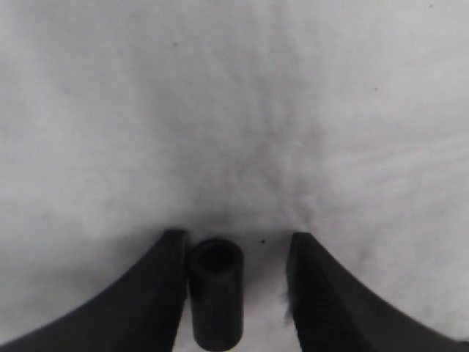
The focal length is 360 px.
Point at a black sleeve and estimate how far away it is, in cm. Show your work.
Pixel: (217, 292)
Edge pixels: (189, 295), (243, 295)
Apparent size = 243 - 189 = 54 px
Physical size ≈ 1.7 cm
Depth = focal length · physical size / apparent size = 360 · 1.7 / 54 = 11.3 cm
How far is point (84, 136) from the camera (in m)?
0.099
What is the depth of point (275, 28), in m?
0.095
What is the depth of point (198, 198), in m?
0.114
